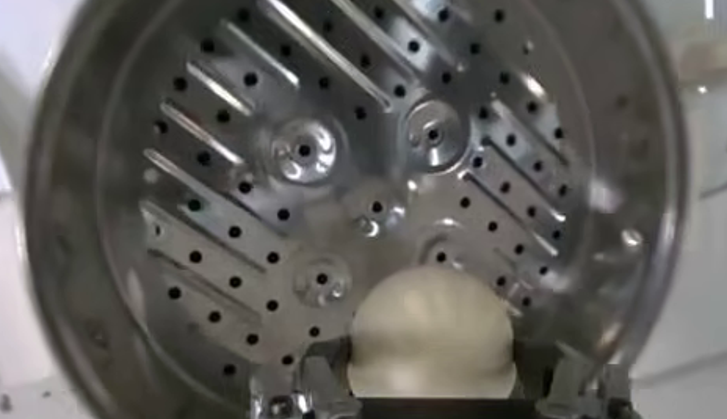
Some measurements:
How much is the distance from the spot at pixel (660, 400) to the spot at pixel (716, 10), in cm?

Straight line: 39.8 cm.

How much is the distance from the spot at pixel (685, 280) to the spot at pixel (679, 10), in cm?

Straight line: 27.6 cm.

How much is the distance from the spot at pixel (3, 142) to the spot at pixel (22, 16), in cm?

Straight line: 8.3 cm.

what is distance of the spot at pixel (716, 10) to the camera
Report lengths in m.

About 0.454 m from the camera.

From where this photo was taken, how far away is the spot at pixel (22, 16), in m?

About 0.356 m.

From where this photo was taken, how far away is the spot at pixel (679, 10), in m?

The spot at pixel (679, 10) sits about 0.447 m away.

